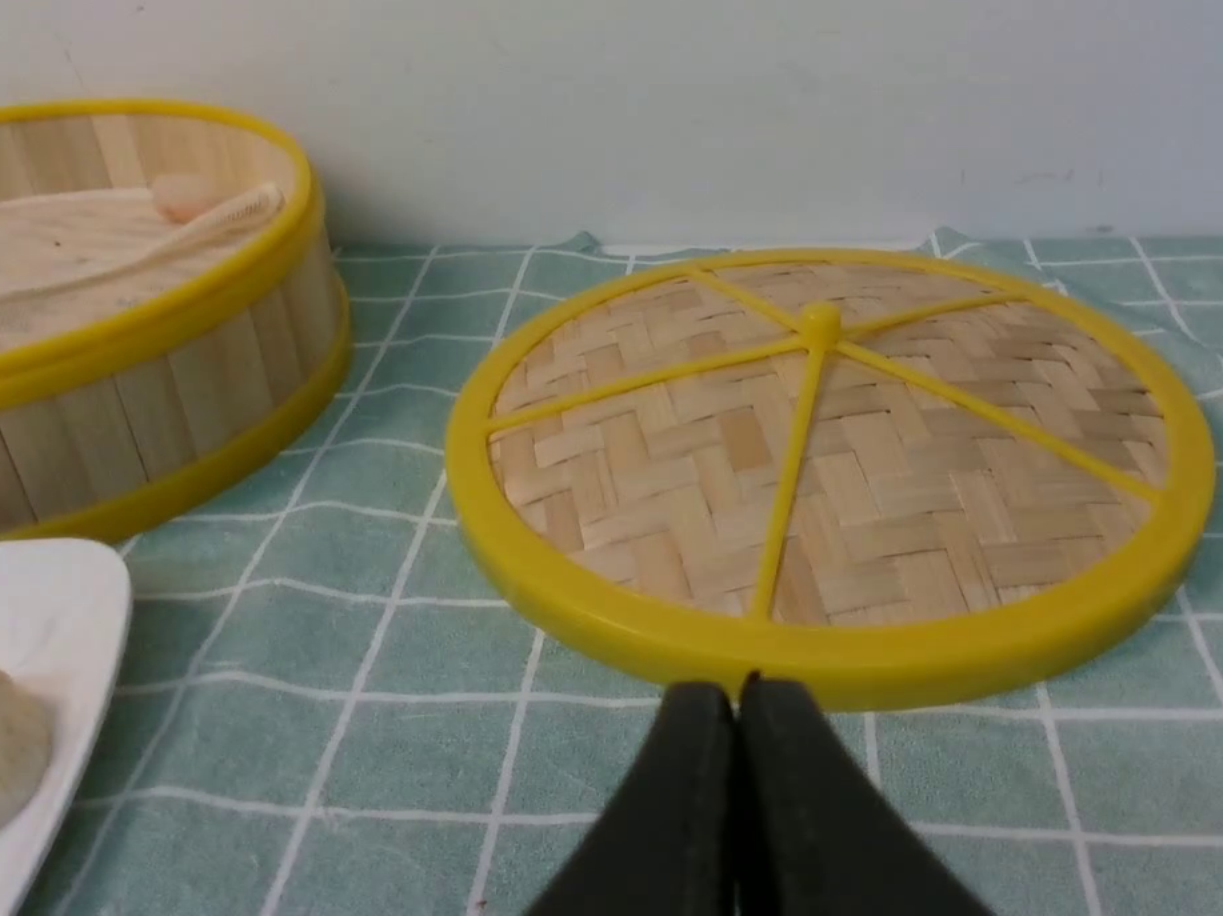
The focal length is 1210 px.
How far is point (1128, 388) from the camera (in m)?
0.42
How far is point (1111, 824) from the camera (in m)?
0.29
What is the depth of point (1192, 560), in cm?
37.2
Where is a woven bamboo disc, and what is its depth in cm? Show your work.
Pixel: (832, 467)
Endpoints: (449, 467), (1212, 490)
Size in the image = sqrt((1212 - 449)^2 + (490 - 467)^2) = 763 px
True size: about 24.1 cm
Distance from the camera = focal length * true size / size in the image = 1210 * 24.1 / 763 = 38.2 cm
